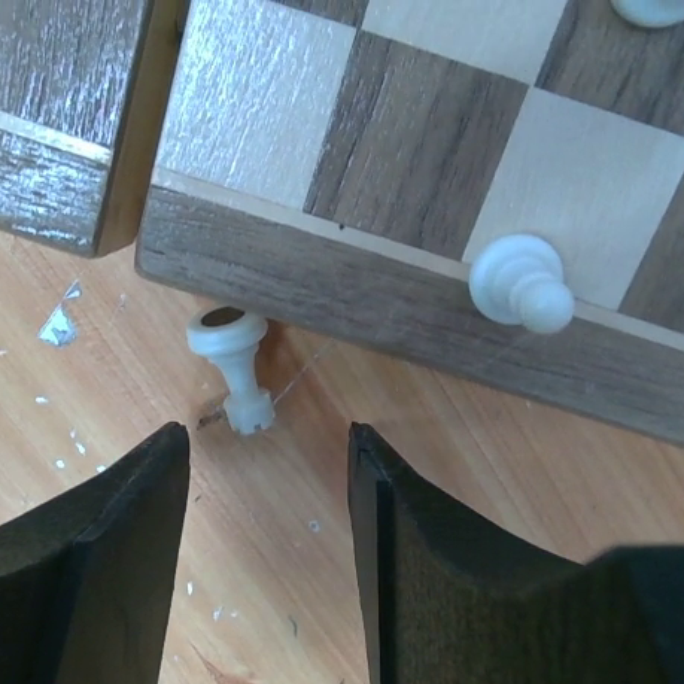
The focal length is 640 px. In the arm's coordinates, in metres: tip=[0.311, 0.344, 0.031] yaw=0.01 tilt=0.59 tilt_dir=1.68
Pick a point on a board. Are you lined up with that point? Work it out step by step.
Board: at (397, 130)
Spot straight below the gripper: (269, 427)
Error right in the picture ≈ 0.026 m
Error up in the picture ≈ 0.067 m
Picture right, in the arm's axes = (cos(yaw), sin(yaw)) = (cos(0.01), sin(0.01)) = (1.000, 0.010)
Picture up, in the arm's axes = (-sin(yaw), cos(yaw)) = (-0.010, 1.000)
Move = error right · picture right + error up · picture up = 0.026 · (1.000, 0.010) + 0.067 · (-0.010, 1.000) = (0.025, 0.067) m
Goal = tip + move = (0.311, 0.344) + (0.025, 0.067) = (0.336, 0.411) m
Distance to move = √(0.025² + 0.067²) = 0.072 m
Lined up (within 0.02 m)? 0.072 ≥ 0.02, so no
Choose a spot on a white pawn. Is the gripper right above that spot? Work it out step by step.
White pawn: at (225, 328)
Spot straight below the gripper: (269, 427)
Error right in the picture ≈ -0.009 m
Error up in the picture ≈ 0.026 m
Picture right, in the arm's axes = (cos(yaw), sin(yaw)) = (cos(0.01), sin(0.01)) = (1.000, 0.010)
Picture up, in the arm's axes = (-sin(yaw), cos(yaw)) = (-0.010, 1.000)
Move = error right · picture right + error up · picture up = -0.009 · (1.000, 0.010) + 0.026 · (-0.010, 1.000) = (-0.009, 0.026) m
Goal = tip + move = (0.311, 0.344) + (-0.009, 0.026) = (0.302, 0.370) m
Distance to move = √((-0.009)² + 0.026²) = 0.028 m
Lined up (within 0.02 m)? 0.028 ≥ 0.02, so no
